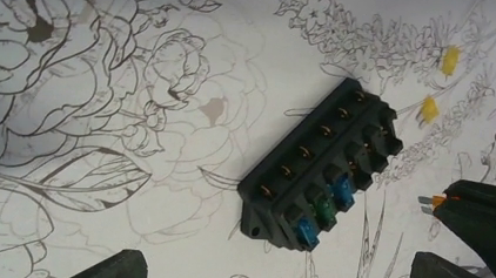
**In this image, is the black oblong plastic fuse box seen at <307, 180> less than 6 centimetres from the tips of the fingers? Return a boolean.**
False

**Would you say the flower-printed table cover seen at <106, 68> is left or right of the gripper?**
For the flower-printed table cover seen at <106, 68>, it's left.

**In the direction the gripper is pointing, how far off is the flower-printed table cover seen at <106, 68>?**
Roughly 6 centimetres ahead of the tips.

